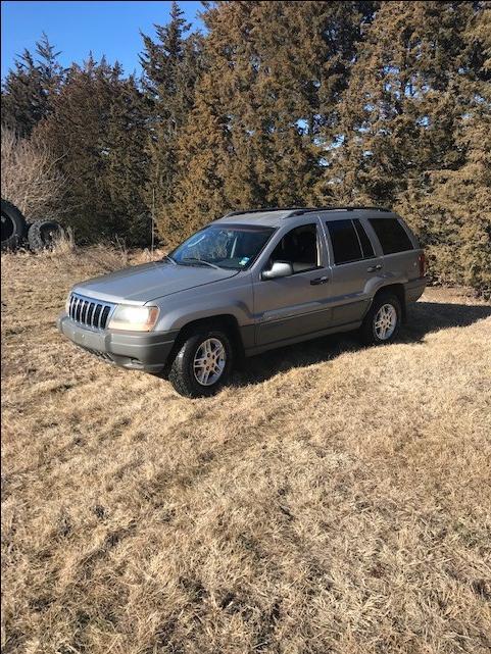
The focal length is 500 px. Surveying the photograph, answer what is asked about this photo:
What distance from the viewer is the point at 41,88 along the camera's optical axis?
4043 mm

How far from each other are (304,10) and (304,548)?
2.44 meters

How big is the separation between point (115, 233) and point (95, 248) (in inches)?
170

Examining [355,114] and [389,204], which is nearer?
[355,114]

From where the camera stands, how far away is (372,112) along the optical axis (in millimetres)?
2383

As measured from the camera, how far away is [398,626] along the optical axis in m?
2.20

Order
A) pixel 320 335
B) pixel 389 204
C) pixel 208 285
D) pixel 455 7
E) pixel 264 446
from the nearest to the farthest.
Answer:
pixel 455 7
pixel 264 446
pixel 208 285
pixel 320 335
pixel 389 204

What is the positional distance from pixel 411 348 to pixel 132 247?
900 cm

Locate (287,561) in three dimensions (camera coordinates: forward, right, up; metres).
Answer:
(2.55, 0.22, -1.21)

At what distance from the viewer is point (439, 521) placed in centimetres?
291

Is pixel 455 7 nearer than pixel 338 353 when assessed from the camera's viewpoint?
Yes

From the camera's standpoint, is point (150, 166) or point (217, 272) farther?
point (150, 166)

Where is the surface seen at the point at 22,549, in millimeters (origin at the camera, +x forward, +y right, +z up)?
(2332, -1047, -1047)

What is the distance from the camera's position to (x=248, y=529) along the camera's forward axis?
9.12 ft

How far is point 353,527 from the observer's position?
2834 mm

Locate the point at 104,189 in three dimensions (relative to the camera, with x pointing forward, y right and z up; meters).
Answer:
(13.93, -3.96, 3.87)

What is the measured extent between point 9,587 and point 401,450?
105 inches

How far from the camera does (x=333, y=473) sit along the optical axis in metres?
3.38

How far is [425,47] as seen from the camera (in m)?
1.81

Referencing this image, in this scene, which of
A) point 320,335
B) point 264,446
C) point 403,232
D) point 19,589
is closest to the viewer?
point 19,589

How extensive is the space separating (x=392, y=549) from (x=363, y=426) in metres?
1.45

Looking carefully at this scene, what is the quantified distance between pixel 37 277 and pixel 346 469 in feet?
7.90

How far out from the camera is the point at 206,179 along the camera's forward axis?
14.0 metres
